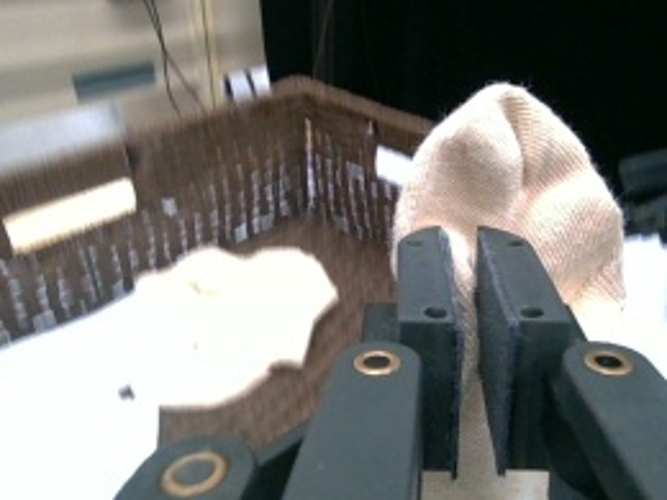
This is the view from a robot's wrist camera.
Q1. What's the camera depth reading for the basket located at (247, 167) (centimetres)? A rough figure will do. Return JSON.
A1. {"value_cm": 45}

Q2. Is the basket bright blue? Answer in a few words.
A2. No, it's brown.

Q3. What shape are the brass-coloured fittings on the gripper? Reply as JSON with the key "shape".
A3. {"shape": "round"}

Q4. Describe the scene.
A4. A dark gripper holds a piece of beige, ribbed cloth in front of a brown basket. More pale cloth lies in and around the basket, looking washed out by bright light. The background is dark on the right and lighter on the left, where some cables hang.

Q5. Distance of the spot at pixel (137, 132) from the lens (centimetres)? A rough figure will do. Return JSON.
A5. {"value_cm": 38}

